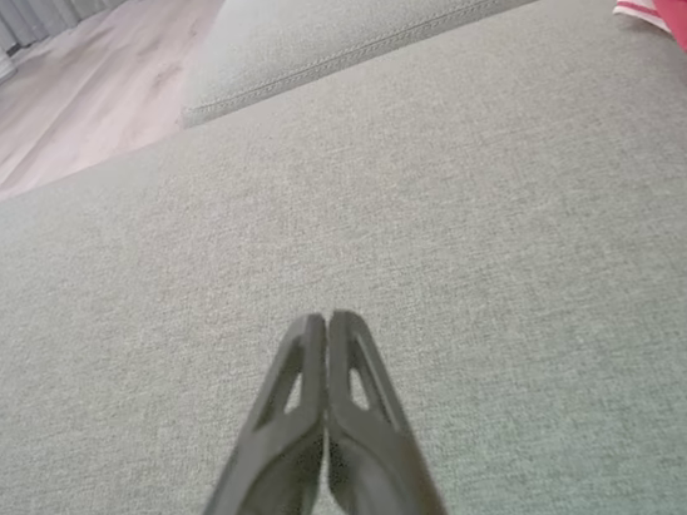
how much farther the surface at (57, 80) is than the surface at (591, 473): 2556 mm
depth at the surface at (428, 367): 203 mm
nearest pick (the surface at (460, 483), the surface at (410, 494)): the surface at (410, 494)
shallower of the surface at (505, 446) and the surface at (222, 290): the surface at (505, 446)
